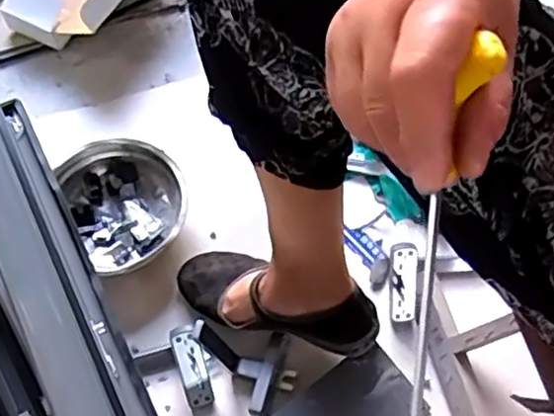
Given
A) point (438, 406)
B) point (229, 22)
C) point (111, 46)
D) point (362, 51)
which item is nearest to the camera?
point (362, 51)

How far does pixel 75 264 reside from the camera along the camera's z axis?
59.5 centimetres

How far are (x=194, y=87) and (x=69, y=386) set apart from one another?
549mm

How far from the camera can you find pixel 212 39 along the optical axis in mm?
490

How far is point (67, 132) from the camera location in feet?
3.077

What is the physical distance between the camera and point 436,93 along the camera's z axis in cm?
22.7

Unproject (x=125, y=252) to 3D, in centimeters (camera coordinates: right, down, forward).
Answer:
(-19.4, 5.7, 82.7)

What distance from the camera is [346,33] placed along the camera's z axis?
0.874ft

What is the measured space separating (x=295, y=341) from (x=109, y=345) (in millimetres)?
279

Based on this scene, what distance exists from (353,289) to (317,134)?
199 millimetres

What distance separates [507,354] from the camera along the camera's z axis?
733mm

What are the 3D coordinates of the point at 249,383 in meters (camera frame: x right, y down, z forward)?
(-0.033, 0.208, 0.759)

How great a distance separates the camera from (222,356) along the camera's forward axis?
76.2cm

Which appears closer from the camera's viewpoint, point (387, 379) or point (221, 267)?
point (387, 379)

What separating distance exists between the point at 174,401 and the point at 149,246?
0.194 m

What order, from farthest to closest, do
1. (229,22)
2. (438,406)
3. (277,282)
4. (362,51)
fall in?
(438,406) > (277,282) > (229,22) > (362,51)

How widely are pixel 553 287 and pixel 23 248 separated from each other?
436 mm

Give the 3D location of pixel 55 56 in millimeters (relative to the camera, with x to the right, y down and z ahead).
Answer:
(-329, -225, 965)

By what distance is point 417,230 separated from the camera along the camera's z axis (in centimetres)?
84.0

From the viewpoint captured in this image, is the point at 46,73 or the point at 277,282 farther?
the point at 46,73

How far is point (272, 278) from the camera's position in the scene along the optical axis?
0.681 meters

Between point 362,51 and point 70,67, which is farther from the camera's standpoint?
point 70,67

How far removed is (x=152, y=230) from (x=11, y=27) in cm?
40.8
